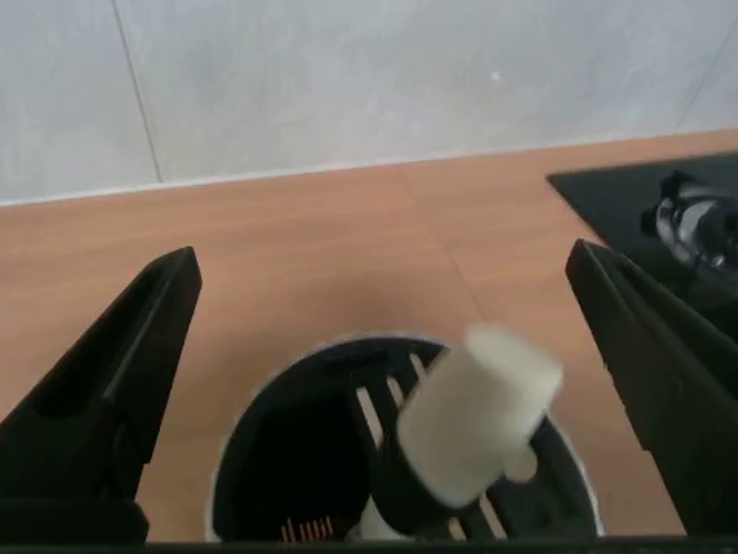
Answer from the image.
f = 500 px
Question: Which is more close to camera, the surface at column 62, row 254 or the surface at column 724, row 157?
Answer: surface at column 62, row 254

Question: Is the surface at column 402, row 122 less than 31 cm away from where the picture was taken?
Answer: no

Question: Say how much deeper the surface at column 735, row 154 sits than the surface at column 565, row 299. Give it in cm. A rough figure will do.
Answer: 30

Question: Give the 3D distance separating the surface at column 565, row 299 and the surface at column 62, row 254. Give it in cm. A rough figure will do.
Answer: 56

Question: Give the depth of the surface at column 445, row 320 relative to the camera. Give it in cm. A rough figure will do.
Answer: 53

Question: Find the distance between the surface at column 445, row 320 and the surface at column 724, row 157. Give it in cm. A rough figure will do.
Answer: 68

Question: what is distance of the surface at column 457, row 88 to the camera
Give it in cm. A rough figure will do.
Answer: 71

